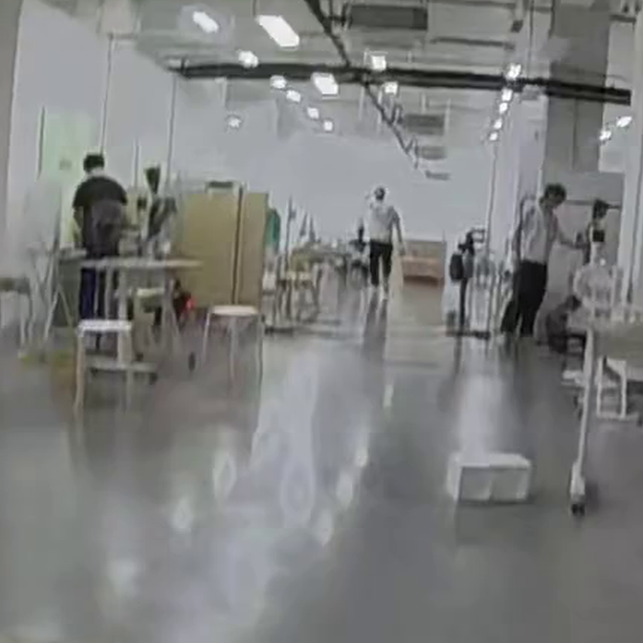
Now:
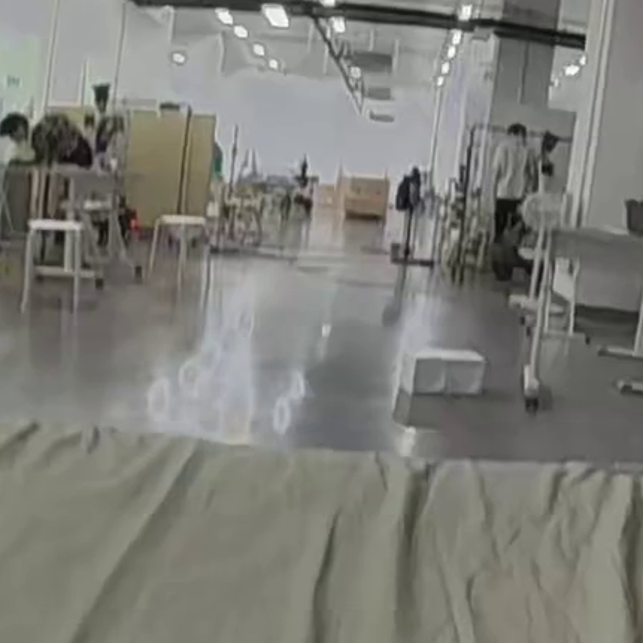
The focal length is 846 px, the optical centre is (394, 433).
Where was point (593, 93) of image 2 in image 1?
[639, 163]
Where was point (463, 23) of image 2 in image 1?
[511, 82]
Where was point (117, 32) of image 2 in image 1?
[168, 104]
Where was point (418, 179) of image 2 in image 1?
[472, 245]
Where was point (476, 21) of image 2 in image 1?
[525, 81]
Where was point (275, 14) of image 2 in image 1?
[324, 81]
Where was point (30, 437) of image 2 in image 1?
out of view
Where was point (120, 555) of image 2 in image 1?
out of view
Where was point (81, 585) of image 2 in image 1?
out of view
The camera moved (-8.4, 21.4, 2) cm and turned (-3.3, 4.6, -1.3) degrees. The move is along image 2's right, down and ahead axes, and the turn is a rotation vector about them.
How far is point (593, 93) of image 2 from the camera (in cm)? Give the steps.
In image 1: (639, 163)
Lens distortion: too large to triangulate
Depth by eye ≈ 550.0 cm
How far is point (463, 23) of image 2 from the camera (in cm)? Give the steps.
In image 1: (511, 82)
Lens distortion: too large to triangulate
Depth by eye ≈ 665.3 cm
